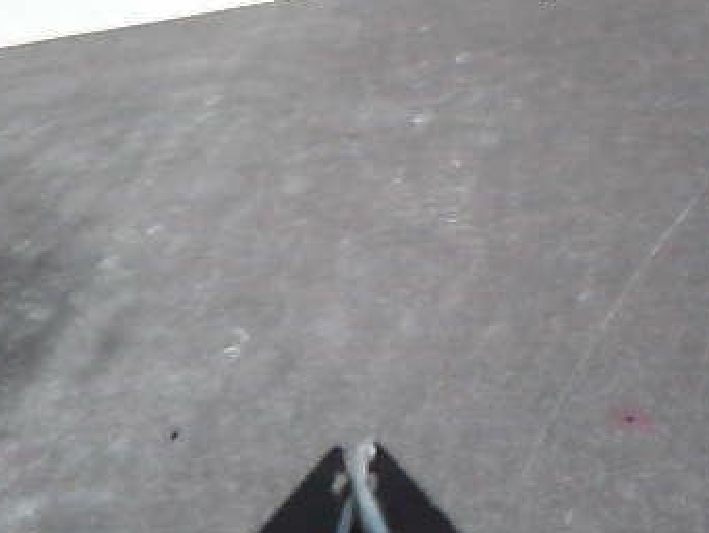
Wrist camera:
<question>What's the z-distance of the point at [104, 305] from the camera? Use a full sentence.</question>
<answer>Seen from the camera, the point at [104, 305] lies at a depth of 42.7 centimetres.</answer>
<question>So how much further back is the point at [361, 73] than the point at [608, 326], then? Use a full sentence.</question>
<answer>Seen from the camera, the point at [361, 73] lies further off than the point at [608, 326] by about 26.5 centimetres.</answer>
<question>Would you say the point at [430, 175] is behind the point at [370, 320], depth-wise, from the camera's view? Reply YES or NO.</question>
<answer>YES</answer>
